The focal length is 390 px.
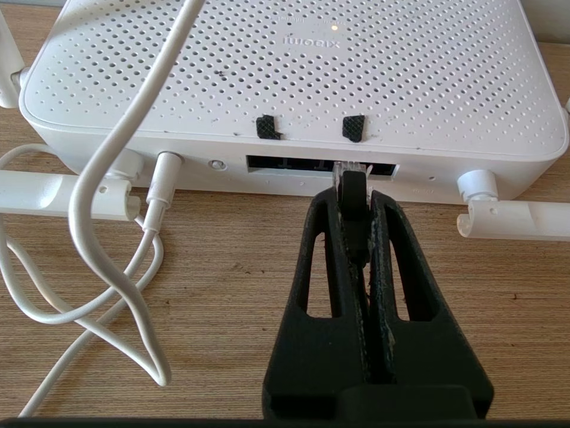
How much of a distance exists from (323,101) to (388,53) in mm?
36

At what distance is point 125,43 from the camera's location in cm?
15.4

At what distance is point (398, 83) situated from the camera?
14.3 cm

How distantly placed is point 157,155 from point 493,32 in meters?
0.146

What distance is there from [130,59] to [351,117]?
8.6cm

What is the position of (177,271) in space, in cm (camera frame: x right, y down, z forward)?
(-4.0, 2.2, 14.8)

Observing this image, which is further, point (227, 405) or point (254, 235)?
point (254, 235)

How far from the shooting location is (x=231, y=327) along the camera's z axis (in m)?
0.137

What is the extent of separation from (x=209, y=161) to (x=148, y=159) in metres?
0.023

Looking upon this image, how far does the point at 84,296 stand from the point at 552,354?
0.557 feet

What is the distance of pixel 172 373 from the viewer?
131mm

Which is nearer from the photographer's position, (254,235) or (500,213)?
(500,213)

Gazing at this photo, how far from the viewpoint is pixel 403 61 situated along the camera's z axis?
149 mm

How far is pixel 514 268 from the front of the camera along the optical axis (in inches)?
5.77

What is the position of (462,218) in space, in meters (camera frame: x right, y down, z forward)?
(0.065, 0.002, 0.137)

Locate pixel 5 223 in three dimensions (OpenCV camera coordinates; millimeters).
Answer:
(-106, 4, 158)

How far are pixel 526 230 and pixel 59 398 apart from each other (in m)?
0.165

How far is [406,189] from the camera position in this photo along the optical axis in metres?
0.151

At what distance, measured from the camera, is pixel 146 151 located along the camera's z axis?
144mm

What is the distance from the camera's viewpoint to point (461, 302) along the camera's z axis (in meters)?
0.141
